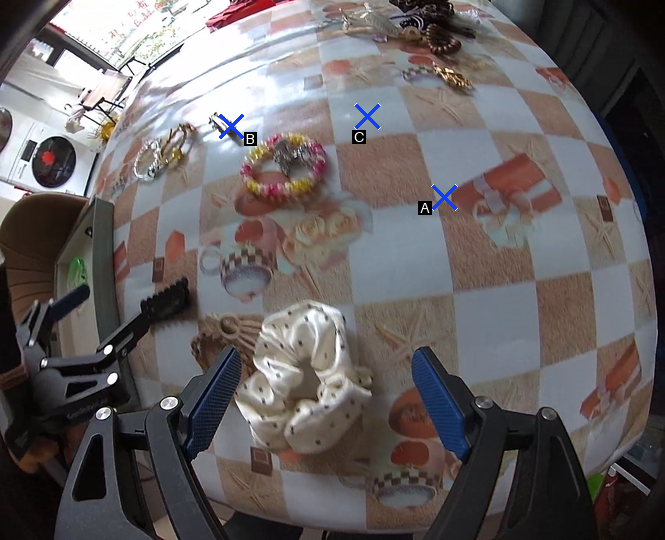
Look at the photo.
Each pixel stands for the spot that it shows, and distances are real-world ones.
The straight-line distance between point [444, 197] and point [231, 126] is 211 mm.
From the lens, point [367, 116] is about 183 mm away.
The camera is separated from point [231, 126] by 211 mm.
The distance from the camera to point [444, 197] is 160 mm.
